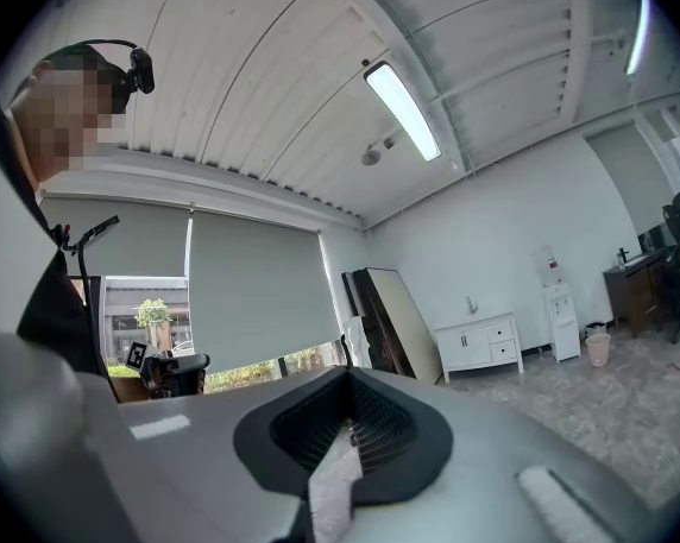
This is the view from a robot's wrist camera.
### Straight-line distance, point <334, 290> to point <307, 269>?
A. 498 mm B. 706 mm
A

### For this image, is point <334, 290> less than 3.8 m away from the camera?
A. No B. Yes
B

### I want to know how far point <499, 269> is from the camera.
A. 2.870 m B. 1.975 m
B

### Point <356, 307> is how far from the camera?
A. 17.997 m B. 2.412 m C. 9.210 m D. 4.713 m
B

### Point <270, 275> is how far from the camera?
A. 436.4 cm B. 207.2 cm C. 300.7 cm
B

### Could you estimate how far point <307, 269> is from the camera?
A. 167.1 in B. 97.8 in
B

